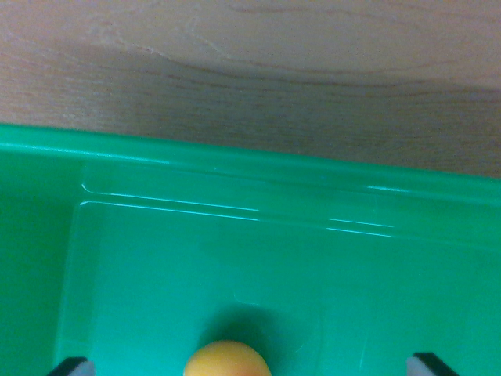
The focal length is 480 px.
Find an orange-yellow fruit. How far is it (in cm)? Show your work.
Location: (223, 358)
Endpoints: (191, 358), (262, 358)
Apparent size = 262 - 191 = 71 px
Actual size: about 4.4 cm
Depth = focal length * actual size / apparent size = 480 * 4.4 / 71 = 29.7 cm
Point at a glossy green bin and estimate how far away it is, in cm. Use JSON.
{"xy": [149, 250], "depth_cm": 33.0}
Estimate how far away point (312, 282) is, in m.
0.33
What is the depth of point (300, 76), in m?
0.34
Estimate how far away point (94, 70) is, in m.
0.34
